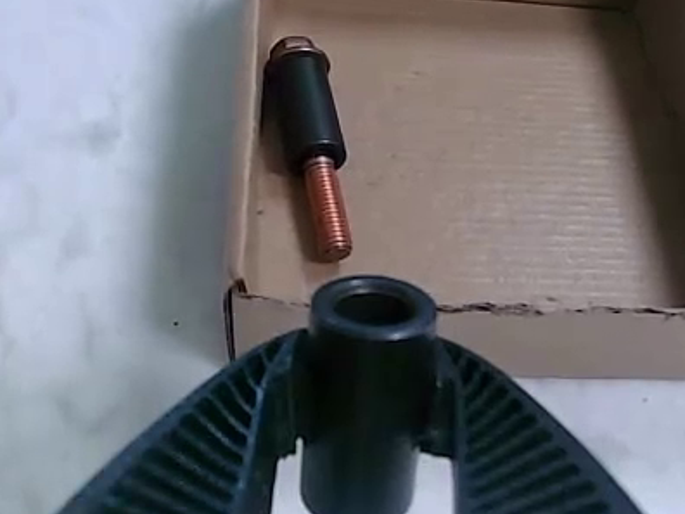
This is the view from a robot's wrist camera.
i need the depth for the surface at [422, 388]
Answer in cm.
The surface at [422, 388] lies at roughly 13 centimeters from the camera.

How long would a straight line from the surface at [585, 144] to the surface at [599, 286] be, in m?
A string stretched from the surface at [585, 144] to the surface at [599, 286] would measure 0.06 meters.

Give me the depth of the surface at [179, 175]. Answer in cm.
Relative to the camera, the surface at [179, 175] sits at a depth of 25 centimeters.

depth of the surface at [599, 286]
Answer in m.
The distance between the lens and the surface at [599, 286] is 0.24 meters.

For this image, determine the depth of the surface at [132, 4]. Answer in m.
The surface at [132, 4] lies at roughly 0.29 meters from the camera.

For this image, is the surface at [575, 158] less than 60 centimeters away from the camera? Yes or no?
Yes

